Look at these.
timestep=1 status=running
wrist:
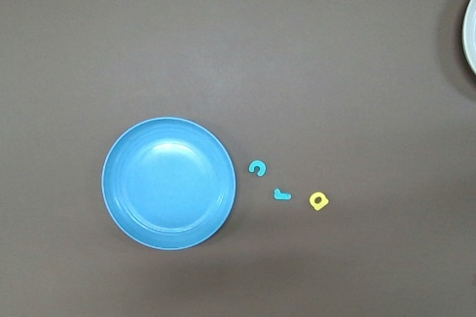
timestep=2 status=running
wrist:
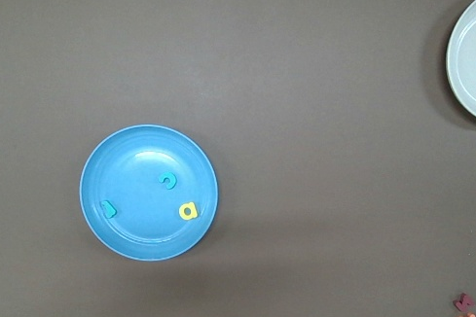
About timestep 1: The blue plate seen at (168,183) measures 201 mm across.
